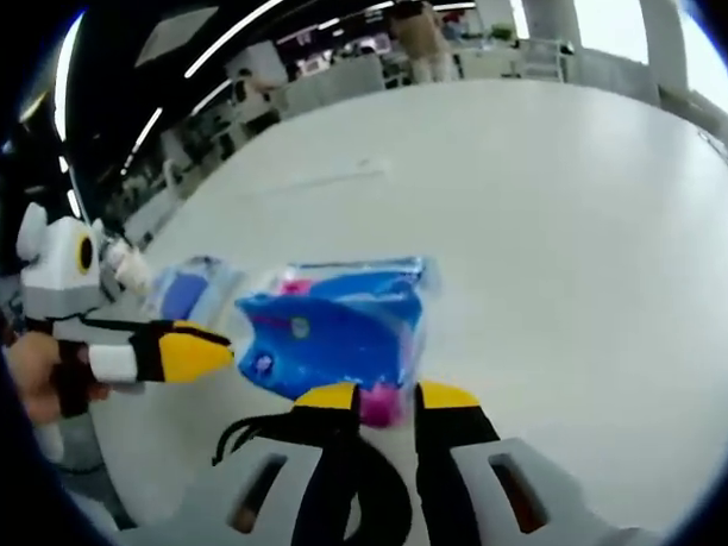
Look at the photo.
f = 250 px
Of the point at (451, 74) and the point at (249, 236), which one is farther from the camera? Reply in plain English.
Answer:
Looks like the point at (451, 74).
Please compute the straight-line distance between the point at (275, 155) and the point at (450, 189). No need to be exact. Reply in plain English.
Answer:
Estimated: 463 mm.
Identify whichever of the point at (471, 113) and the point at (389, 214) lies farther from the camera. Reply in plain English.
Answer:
The point at (471, 113), it's more distant.
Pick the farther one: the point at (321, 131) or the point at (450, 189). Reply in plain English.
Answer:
The point at (321, 131) is further away.
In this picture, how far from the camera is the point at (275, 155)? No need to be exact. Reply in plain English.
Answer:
Its depth is about 523 mm.
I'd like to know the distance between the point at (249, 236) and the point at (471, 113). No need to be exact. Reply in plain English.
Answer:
Just about 405 mm.
